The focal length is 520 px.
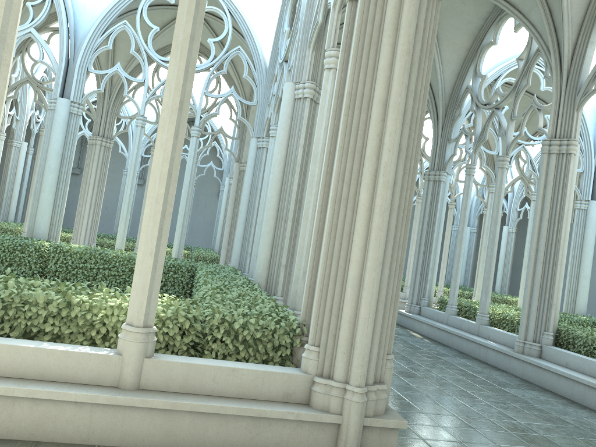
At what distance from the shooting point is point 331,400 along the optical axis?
3.90 meters

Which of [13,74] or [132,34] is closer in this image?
[132,34]

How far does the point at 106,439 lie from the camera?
11.7 feet

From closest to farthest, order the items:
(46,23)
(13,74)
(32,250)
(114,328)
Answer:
(114,328) < (32,250) < (46,23) < (13,74)

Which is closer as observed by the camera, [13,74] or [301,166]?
[301,166]

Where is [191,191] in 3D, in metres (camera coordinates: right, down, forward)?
(-3.45, -1.05, 16.76)

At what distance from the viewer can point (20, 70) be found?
18886mm

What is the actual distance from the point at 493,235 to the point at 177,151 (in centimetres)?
827

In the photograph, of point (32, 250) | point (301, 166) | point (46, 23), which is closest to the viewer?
point (301, 166)

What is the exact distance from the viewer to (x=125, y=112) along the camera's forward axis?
80.1ft

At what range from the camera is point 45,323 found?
4.16 m

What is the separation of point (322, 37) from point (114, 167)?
22.8 metres

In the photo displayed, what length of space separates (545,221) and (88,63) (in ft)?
33.2

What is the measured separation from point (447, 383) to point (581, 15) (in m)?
6.57

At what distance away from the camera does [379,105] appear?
4.05 meters

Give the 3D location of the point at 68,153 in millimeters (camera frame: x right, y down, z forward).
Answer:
(-5164, -1568, 11638)

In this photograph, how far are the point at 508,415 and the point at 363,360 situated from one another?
3096 millimetres

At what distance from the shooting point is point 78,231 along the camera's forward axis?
52.2 feet

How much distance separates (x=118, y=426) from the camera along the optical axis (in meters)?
3.59

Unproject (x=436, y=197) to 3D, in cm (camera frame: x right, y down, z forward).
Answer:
(354, -66, 1324)

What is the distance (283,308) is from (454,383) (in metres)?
3.25

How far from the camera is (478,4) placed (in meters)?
11.7

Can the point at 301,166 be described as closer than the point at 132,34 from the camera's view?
Yes
